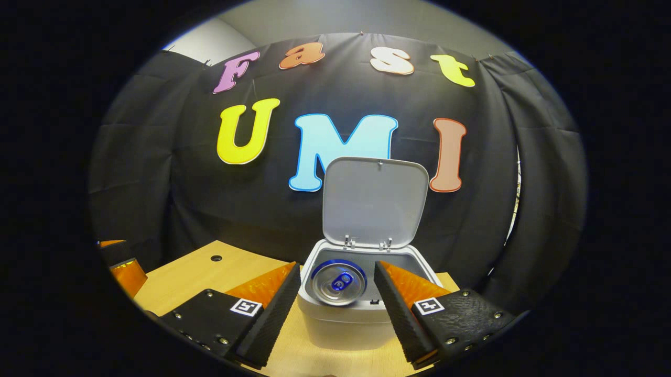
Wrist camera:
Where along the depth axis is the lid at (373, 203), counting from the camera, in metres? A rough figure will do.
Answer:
Roughly 0.30 m
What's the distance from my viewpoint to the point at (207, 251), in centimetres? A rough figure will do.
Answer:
Roughly 54 cm
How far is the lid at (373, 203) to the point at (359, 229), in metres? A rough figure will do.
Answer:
Roughly 0.07 m
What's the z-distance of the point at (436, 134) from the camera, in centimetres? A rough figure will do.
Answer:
Roughly 46 cm
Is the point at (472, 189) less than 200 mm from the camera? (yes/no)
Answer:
No
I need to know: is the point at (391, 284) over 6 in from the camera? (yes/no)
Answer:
No
